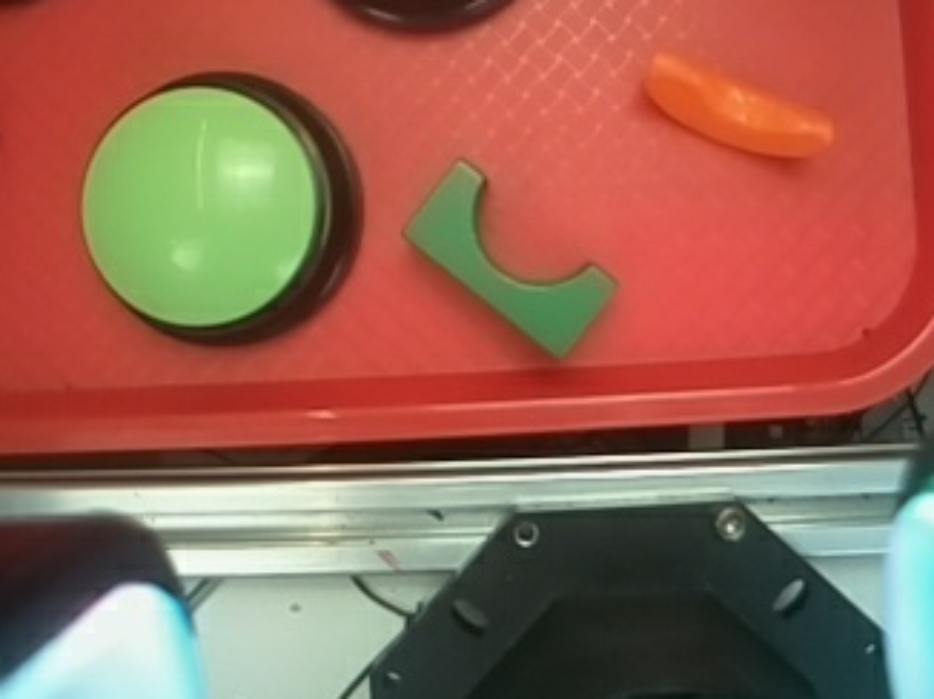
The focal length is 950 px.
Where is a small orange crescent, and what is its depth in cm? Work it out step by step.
Pixel: (740, 107)
Edge pixels: (644, 79), (825, 151)
Span in pixels = √((825 - 644)² + (151 - 79)²) = 195 px
Real span ≈ 6.0 cm
Distance = focal length · real span / span in pixels = 950 · 6.0 / 195 = 29.2 cm
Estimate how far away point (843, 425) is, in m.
0.31
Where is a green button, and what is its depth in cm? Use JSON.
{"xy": [201, 207], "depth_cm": 27.6}
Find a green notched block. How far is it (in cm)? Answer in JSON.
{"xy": [508, 264], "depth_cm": 30.9}
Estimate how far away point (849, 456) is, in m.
0.30
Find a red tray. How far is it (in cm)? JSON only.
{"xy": [373, 408], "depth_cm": 29.5}
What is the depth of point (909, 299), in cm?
31.0
